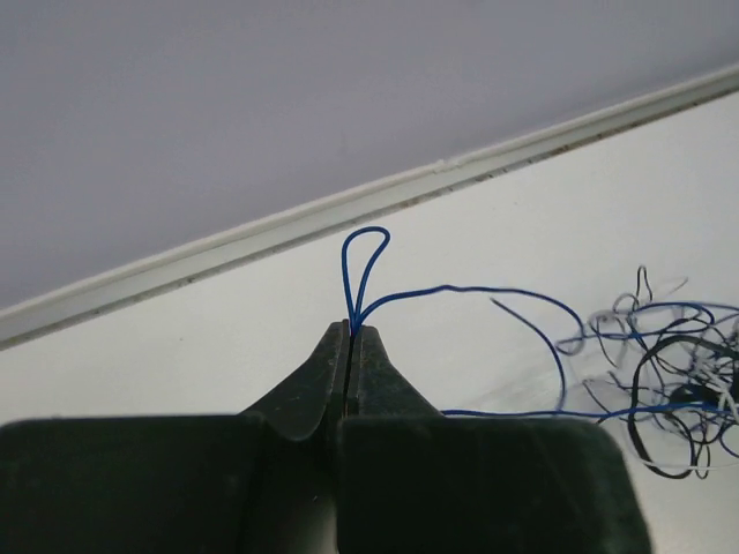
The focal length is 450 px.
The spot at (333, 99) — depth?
14.0 in, roughly.

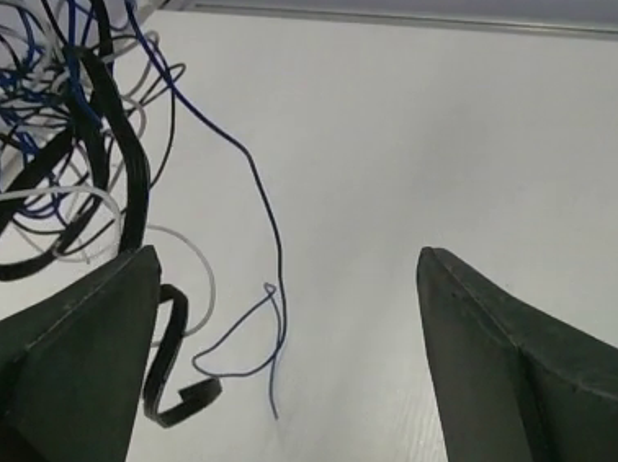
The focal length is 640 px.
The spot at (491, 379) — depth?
3.6 in, roughly.

